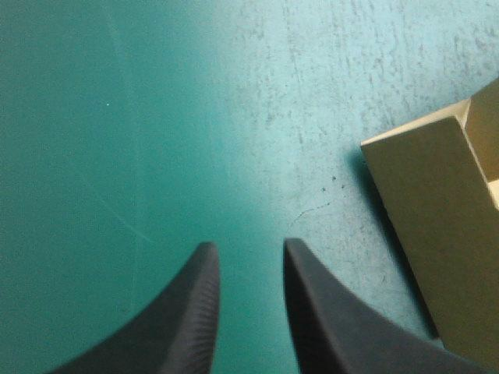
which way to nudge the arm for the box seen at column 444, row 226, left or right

right

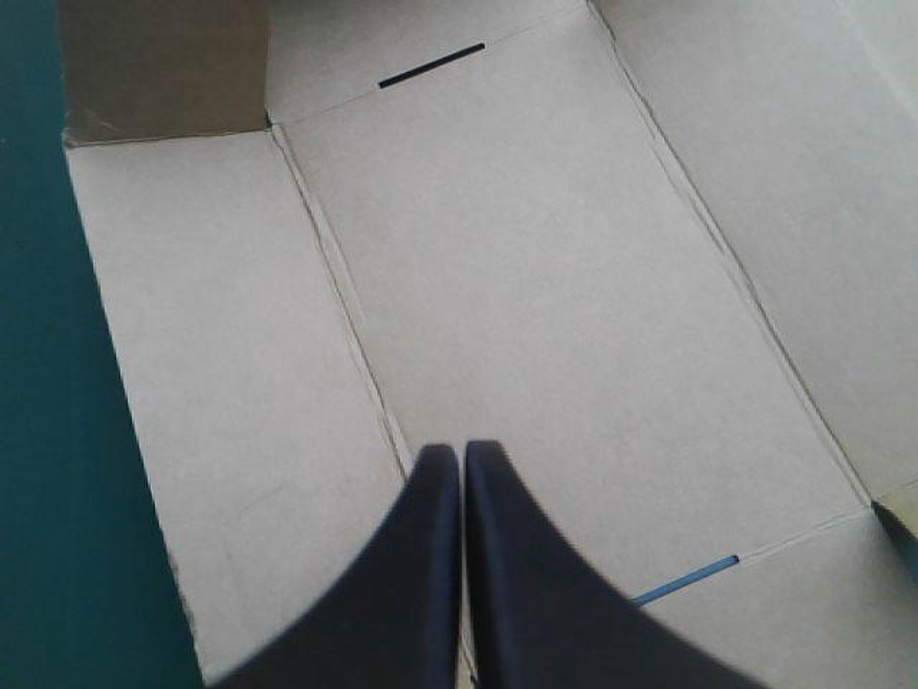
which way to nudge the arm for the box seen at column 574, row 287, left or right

right

